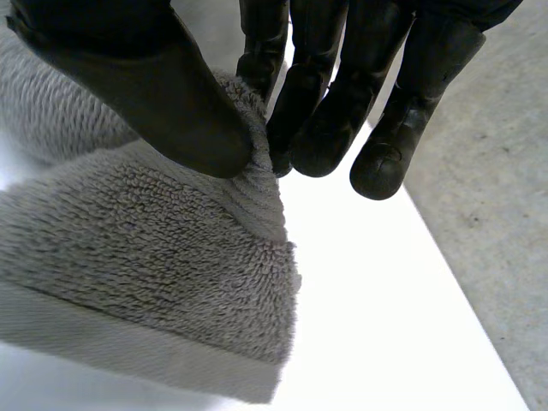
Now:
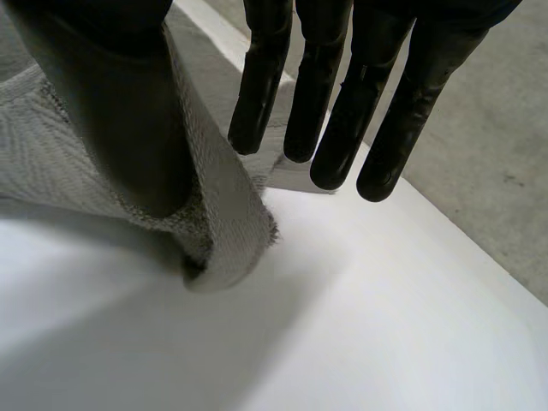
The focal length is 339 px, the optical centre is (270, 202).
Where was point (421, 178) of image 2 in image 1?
[477, 292]
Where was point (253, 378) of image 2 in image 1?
out of view
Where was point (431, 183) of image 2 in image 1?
[485, 301]
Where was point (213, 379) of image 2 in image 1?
out of view
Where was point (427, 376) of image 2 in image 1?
out of view
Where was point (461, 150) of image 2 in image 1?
[530, 285]
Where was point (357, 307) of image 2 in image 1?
out of view
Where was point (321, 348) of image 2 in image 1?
out of view
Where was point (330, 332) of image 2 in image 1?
out of view
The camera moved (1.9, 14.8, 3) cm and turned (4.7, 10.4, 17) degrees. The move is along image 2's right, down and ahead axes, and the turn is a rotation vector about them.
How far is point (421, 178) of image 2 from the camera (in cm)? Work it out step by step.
In image 1: (477, 292)
Lens distortion: small
With the camera's turn undone = (477, 292) rotated by (-4.7, -10.4, -17) degrees = (423, 261)
Shift in y = 261 - 178 = 83 px
Pixels from centre = 261 - 202 = 59 px
Depth = (focal length * move down - pixels from centre * move ahead) / shift = (339 * 14.8 - 59 * 3) / 83 = (5017.2 - 177) / 83 = 4840.2 / 83 = 58.3 cm
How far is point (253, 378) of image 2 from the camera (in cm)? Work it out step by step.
In image 1: out of view, so can't triangulate
Depth: about 18.5 cm
